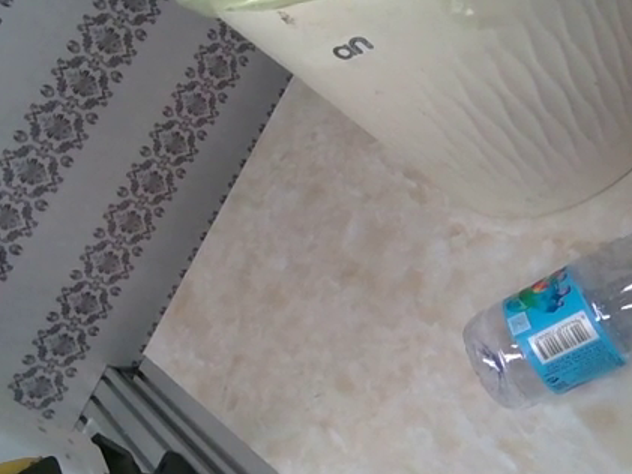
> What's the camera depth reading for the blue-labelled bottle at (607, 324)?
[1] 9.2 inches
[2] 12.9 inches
[2] 12.9 inches
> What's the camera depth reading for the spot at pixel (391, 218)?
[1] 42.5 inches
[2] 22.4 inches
[2] 22.4 inches
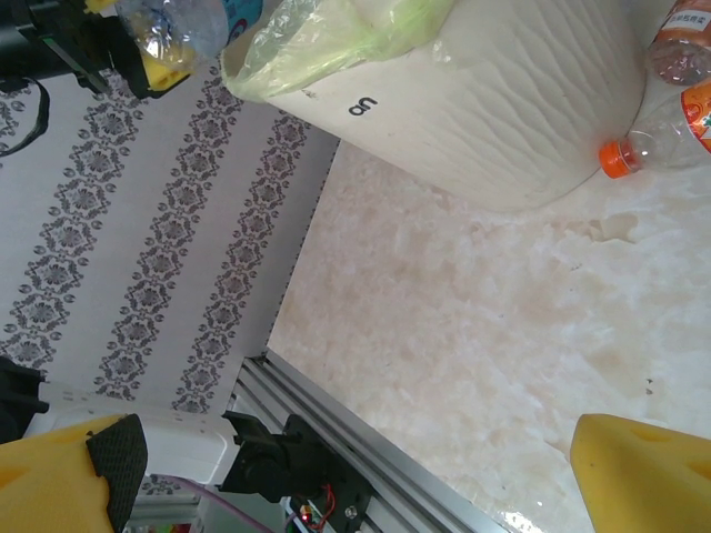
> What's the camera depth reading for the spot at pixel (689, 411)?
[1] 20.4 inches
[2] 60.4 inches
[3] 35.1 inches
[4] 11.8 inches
[4] 11.8 inches
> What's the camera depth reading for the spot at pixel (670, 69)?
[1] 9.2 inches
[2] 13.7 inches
[2] 13.7 inches
